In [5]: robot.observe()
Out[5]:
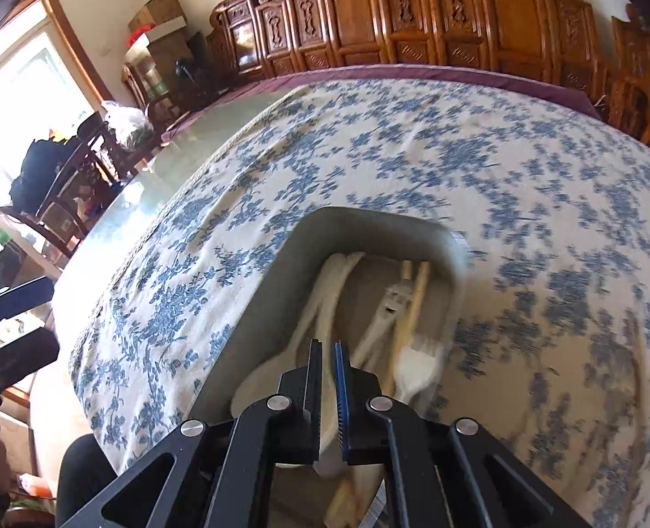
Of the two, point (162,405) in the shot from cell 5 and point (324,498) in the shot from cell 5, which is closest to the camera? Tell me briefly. Going with point (324,498) in the shot from cell 5.
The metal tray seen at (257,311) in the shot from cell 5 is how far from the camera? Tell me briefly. Maybe 18 cm.
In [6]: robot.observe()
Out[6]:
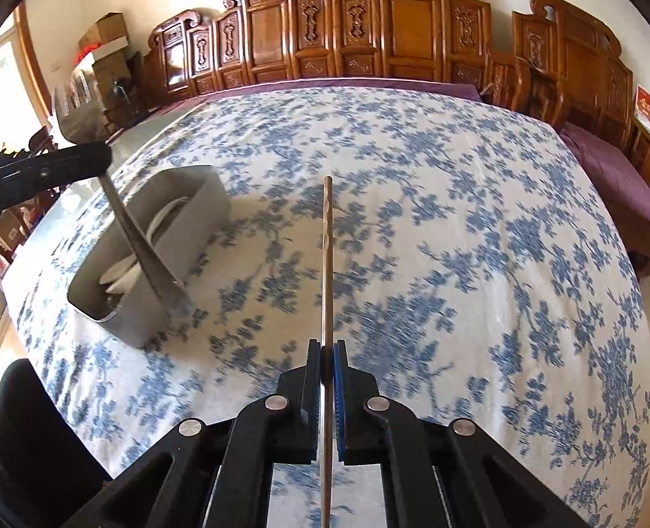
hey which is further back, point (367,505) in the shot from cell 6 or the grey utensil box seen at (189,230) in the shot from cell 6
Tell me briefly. That would be the grey utensil box seen at (189,230) in the shot from cell 6.
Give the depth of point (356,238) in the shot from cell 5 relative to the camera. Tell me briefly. About 22 cm from the camera.
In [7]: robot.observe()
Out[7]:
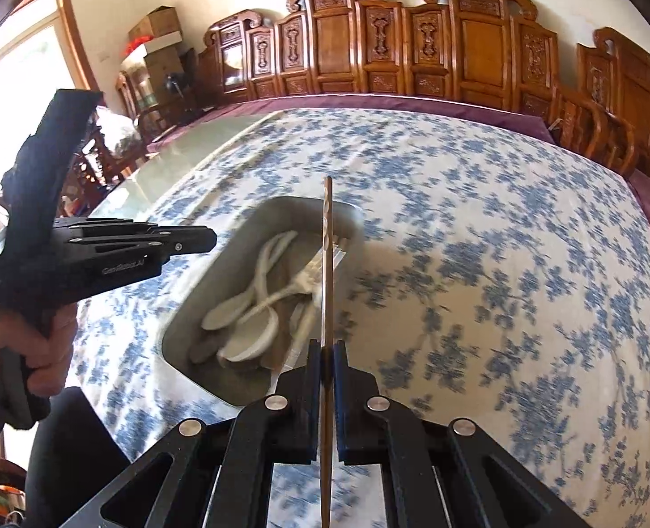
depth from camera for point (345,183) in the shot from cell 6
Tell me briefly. Roughly 31 cm from the viewpoint.
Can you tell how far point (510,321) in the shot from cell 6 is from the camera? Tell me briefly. Approximately 18 cm.
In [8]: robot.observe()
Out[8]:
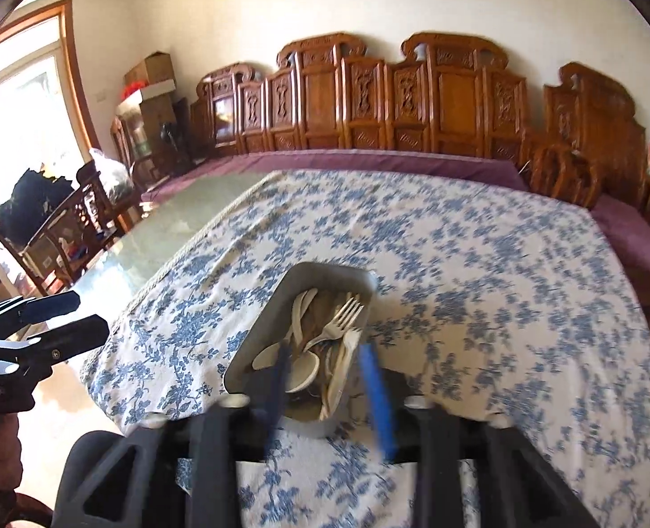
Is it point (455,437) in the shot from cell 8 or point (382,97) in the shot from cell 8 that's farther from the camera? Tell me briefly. The farther one is point (382,97) in the shot from cell 8.
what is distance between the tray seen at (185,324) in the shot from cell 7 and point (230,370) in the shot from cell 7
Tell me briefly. That's roughly 6 cm.
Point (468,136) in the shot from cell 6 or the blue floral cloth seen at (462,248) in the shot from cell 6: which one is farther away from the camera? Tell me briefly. Point (468,136) in the shot from cell 6 is the farther one.
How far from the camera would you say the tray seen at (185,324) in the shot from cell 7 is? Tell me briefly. It's about 22 cm away.
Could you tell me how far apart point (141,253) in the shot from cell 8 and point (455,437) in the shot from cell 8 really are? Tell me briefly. Around 76 cm.
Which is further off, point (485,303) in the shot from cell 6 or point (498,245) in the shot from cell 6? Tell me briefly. Point (498,245) in the shot from cell 6 is further away.
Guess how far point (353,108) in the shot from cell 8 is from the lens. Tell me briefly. The depth is 126 cm.
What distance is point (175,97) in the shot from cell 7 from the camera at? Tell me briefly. About 141 cm from the camera.
